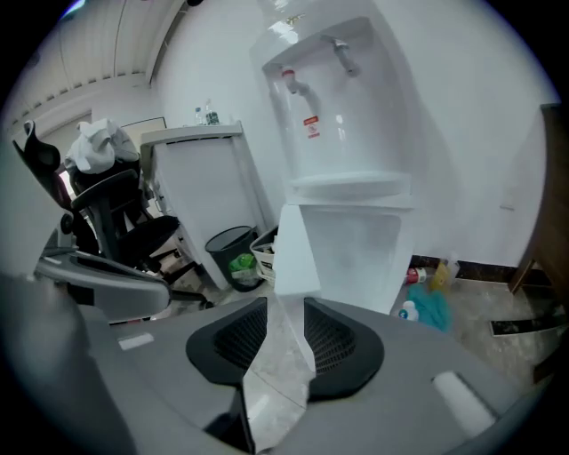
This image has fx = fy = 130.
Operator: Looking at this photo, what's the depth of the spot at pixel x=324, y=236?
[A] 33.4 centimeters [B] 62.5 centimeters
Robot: A
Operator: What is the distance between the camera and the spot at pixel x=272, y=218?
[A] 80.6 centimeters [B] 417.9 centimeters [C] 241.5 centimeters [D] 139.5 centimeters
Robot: A
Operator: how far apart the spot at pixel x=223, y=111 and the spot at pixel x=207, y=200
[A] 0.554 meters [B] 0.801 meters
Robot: A
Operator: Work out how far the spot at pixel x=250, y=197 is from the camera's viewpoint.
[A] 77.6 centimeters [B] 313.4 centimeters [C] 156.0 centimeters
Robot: A
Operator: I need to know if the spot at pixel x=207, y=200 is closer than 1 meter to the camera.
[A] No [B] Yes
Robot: B
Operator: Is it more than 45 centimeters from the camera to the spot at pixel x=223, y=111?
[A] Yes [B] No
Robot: A
